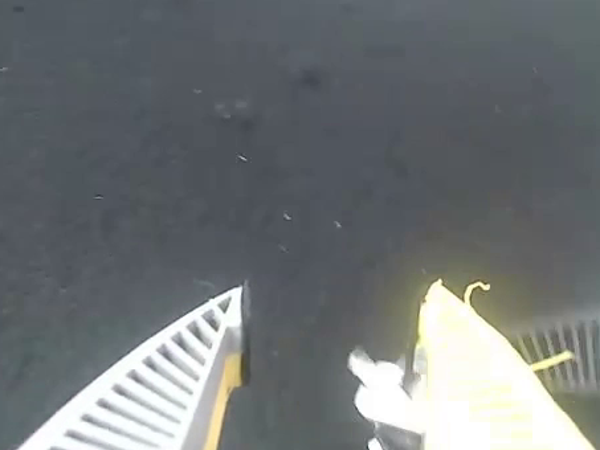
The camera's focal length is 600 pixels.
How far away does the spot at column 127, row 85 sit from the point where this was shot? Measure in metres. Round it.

0.34 m from the camera.

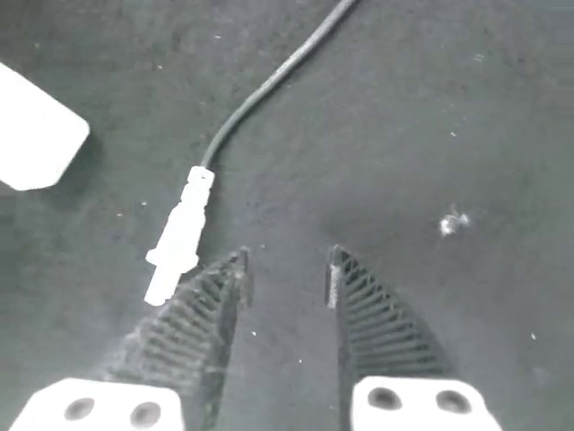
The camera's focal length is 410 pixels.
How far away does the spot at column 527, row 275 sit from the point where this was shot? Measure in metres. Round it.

0.17 m from the camera.

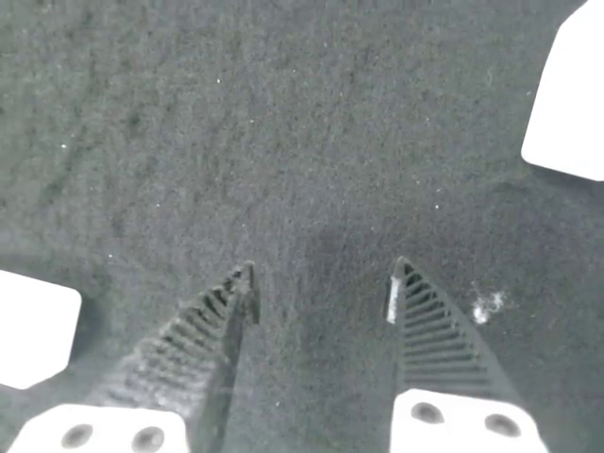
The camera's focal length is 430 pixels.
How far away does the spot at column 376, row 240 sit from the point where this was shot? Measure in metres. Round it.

0.14 m from the camera.

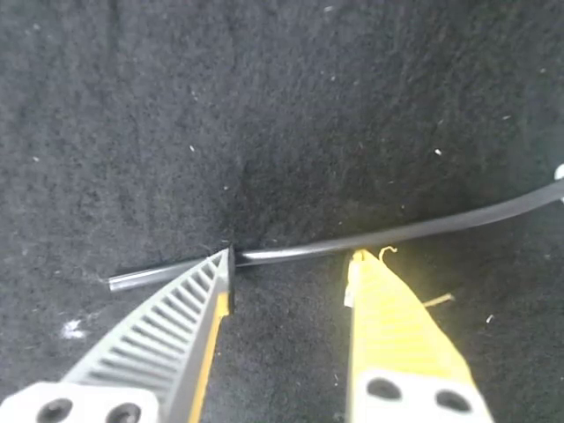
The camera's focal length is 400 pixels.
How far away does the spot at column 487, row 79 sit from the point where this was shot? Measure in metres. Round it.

0.10 m from the camera.

